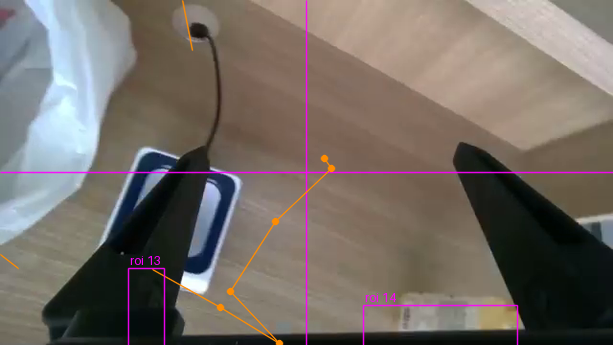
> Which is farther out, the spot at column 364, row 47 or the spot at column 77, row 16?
I'd go with the spot at column 364, row 47.
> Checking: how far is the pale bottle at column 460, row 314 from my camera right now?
Estimated at 29.5 centimetres.
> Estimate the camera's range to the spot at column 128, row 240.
It's 7.6 centimetres away.
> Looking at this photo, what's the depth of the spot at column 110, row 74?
It's 28.1 centimetres away.
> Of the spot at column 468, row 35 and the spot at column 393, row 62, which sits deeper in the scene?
The farther one is the spot at column 393, row 62.
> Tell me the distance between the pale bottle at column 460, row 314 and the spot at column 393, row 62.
It's about 34.9 centimetres.
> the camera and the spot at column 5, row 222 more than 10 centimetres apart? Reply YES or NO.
YES.
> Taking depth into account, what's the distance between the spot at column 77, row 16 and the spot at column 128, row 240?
Around 28.0 centimetres, point to point.
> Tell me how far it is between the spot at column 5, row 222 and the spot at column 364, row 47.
approx 44.7 centimetres
